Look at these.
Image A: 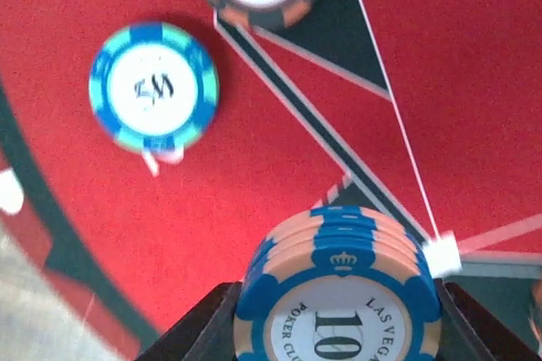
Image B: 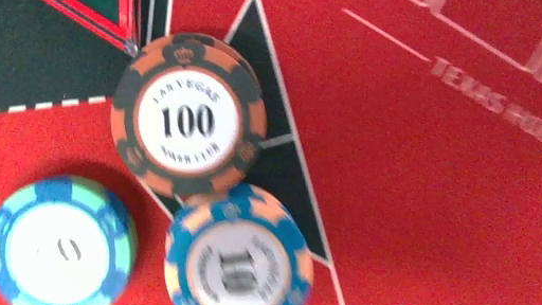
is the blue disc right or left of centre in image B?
left
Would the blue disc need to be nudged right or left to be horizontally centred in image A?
right
